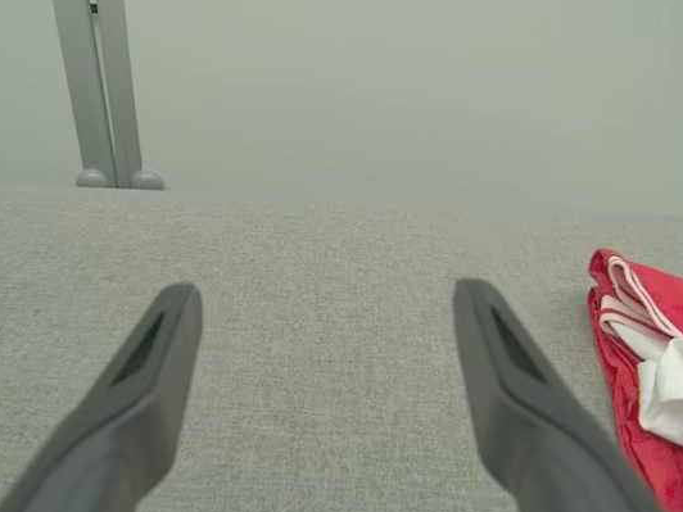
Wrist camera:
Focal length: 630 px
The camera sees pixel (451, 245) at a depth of 39.9 cm.
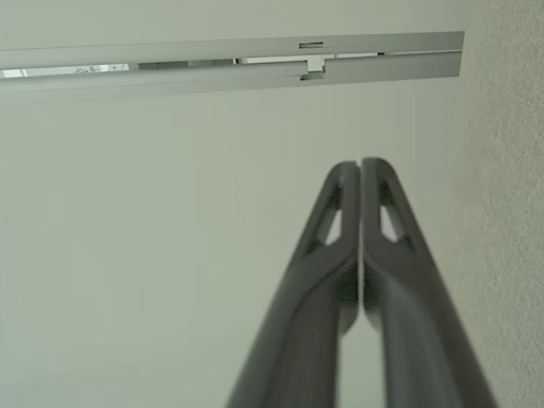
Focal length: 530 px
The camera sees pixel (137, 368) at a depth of 121.6 cm.
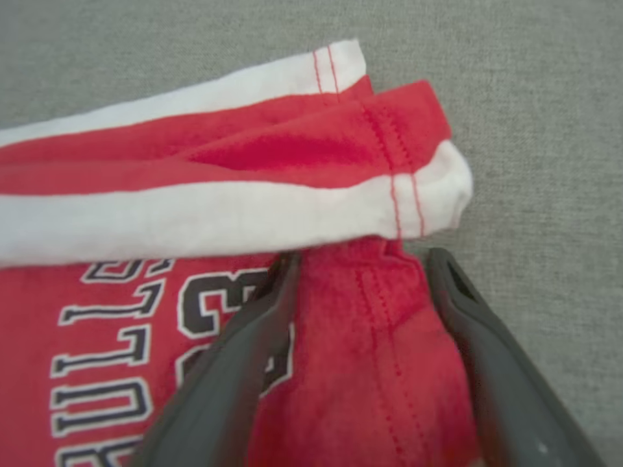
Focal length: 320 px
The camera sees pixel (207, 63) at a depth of 13.3 cm.
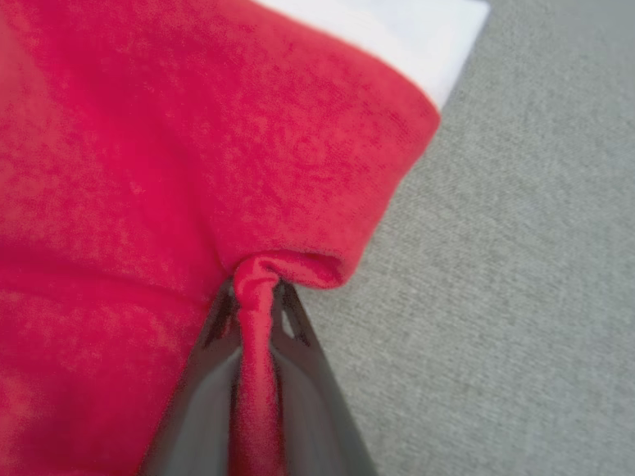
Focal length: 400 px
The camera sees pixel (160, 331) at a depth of 9.0 cm.
